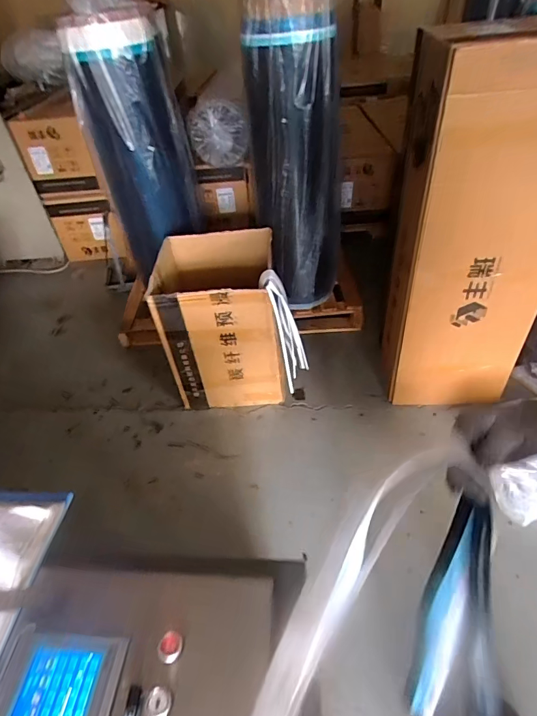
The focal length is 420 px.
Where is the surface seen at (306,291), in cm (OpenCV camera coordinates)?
(17.9, -31.0, 194.8)

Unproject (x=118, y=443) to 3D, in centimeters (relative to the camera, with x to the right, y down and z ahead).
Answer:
(-58.1, 33.1, 160.6)

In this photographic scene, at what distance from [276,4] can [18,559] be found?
1.512m

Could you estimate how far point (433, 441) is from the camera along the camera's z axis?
1.586m

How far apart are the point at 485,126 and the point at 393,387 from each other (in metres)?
0.945

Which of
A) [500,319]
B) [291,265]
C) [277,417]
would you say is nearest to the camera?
[500,319]

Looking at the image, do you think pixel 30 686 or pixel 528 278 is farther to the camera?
pixel 528 278

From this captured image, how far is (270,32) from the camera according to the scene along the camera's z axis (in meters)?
1.322

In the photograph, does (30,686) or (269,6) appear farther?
(269,6)

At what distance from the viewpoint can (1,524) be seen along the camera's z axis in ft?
2.070

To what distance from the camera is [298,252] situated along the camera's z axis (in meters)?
1.827

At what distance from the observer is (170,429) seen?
1657 mm

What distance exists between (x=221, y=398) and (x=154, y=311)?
1.539 ft

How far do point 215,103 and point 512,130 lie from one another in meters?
1.410

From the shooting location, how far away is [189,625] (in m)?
0.538

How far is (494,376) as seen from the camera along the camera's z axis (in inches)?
64.44

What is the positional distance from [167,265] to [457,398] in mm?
1270

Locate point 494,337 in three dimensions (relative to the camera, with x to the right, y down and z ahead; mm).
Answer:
(831, -75, 1524)

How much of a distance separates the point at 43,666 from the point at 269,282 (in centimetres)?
110.8

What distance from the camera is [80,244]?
6.820ft

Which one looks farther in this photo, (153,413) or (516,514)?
(153,413)

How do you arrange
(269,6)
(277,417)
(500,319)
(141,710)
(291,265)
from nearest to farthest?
(141,710)
(269,6)
(500,319)
(277,417)
(291,265)

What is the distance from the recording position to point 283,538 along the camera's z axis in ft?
4.429
